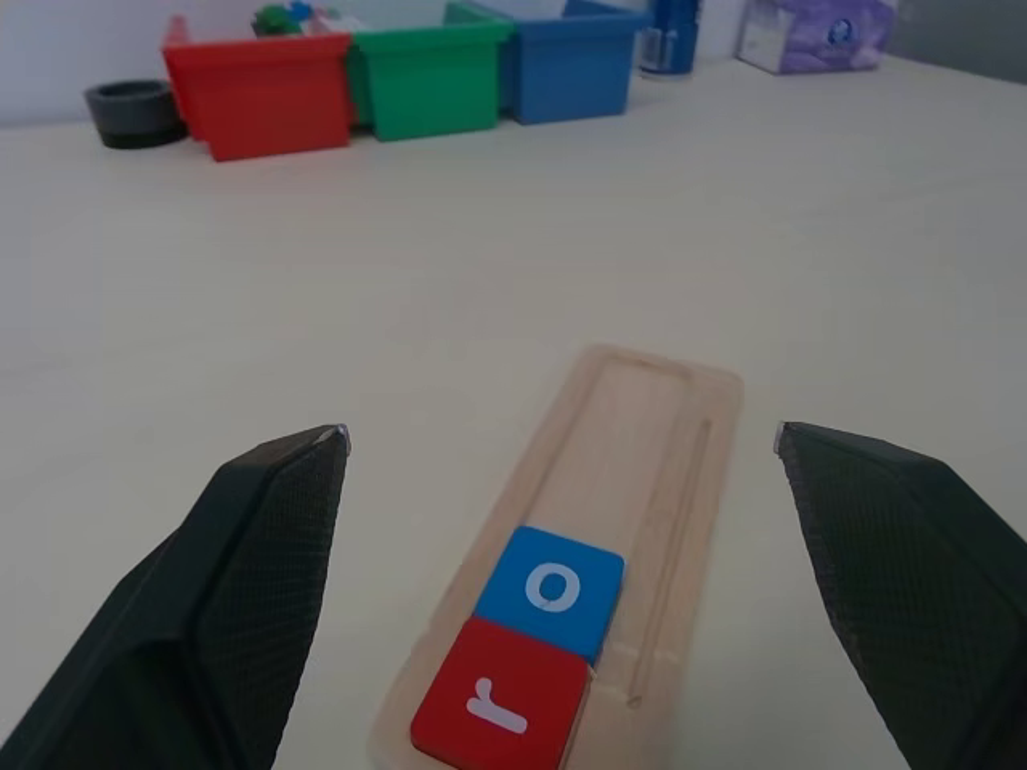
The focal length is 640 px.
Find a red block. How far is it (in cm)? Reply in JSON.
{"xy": [501, 705], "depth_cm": 13.8}
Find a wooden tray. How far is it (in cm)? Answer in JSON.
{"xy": [621, 469], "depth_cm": 20.4}
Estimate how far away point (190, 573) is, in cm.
6.3
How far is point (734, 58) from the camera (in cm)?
74.8
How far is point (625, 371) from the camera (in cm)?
24.5
